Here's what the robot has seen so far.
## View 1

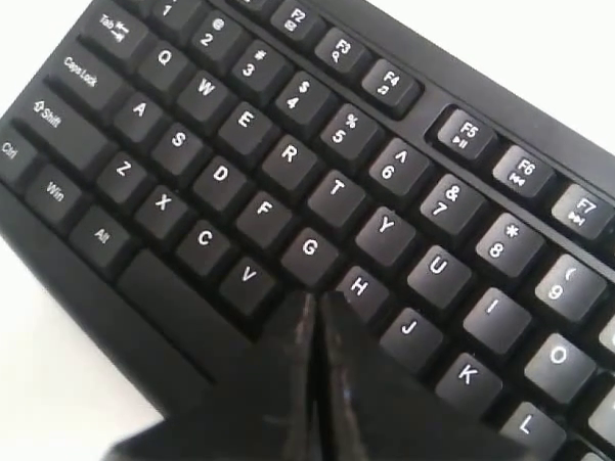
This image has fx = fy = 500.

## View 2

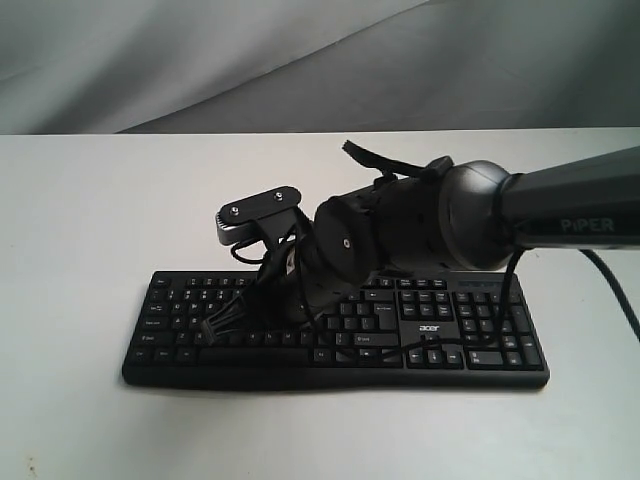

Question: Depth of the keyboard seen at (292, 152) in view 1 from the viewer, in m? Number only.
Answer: 0.159

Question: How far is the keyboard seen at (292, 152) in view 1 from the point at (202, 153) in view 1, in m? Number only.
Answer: 0.031

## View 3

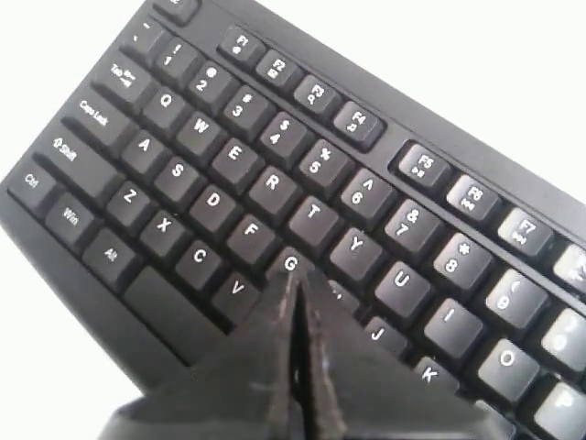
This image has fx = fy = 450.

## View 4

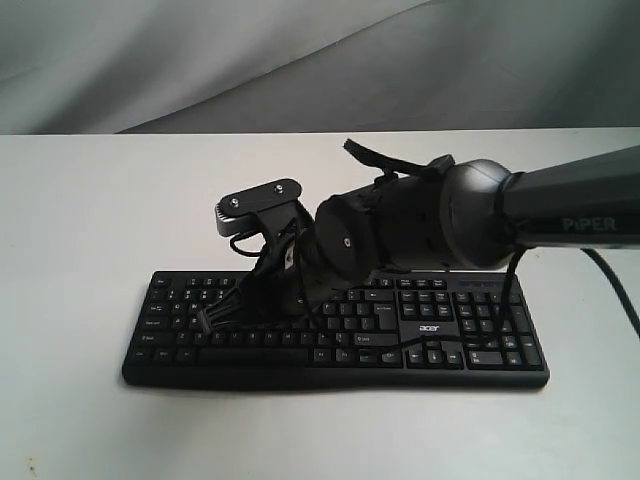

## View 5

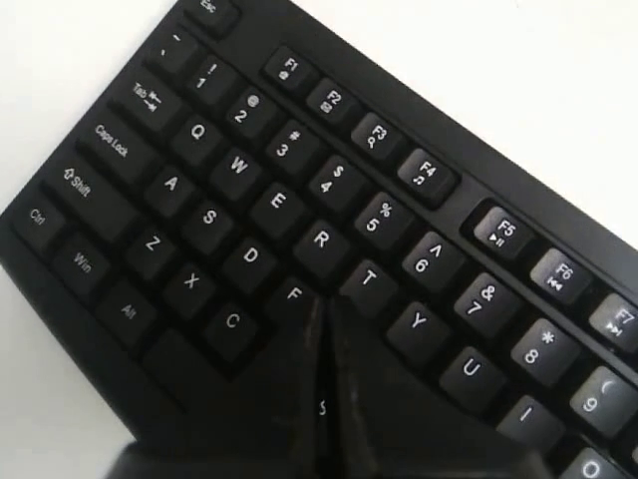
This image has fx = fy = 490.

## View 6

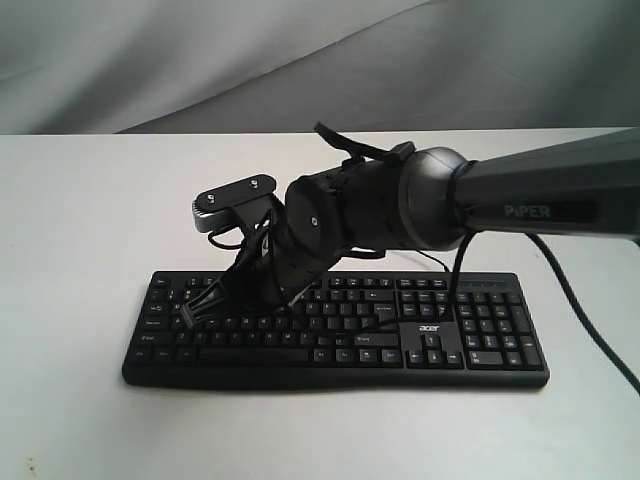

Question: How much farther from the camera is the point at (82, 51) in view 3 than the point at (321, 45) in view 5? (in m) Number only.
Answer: 0.047

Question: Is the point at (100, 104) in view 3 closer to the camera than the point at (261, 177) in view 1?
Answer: no

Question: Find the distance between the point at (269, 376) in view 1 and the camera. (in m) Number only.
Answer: 0.078

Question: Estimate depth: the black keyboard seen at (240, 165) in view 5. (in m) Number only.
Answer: 0.163

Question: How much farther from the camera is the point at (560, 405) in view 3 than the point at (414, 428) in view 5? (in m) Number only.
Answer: 0.072

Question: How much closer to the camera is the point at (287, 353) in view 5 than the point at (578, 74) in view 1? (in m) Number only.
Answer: 0.082

